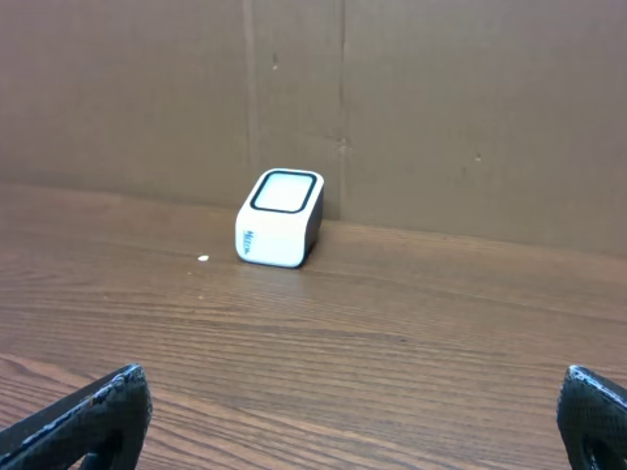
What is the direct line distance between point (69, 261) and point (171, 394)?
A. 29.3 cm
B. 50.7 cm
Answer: A
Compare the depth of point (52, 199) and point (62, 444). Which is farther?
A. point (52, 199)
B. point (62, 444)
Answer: A
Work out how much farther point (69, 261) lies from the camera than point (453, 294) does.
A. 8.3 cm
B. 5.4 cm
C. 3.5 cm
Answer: A
